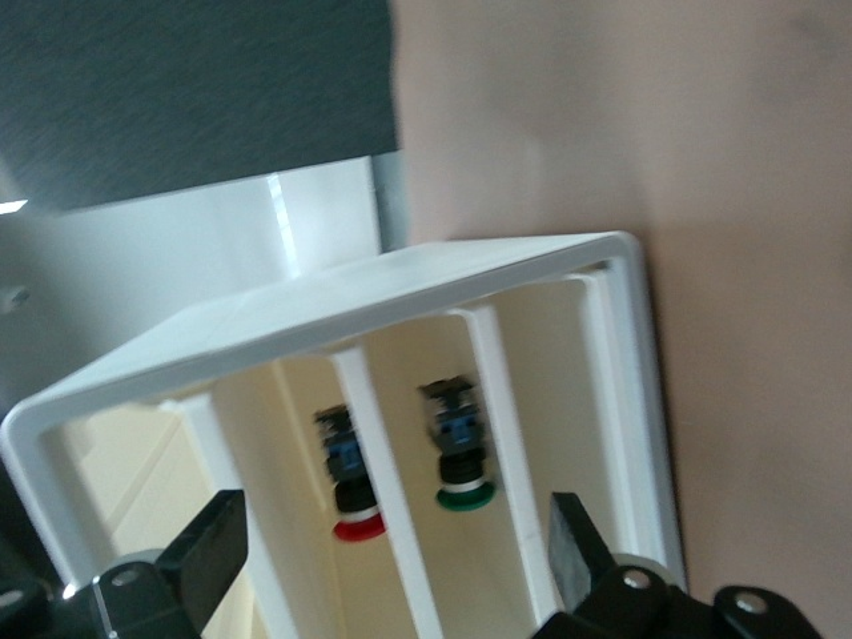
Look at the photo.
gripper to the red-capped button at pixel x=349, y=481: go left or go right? Left.
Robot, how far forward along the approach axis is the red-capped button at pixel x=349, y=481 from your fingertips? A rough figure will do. 14 cm.
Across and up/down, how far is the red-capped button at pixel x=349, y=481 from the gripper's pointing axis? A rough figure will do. 4 cm left; 4 cm down.
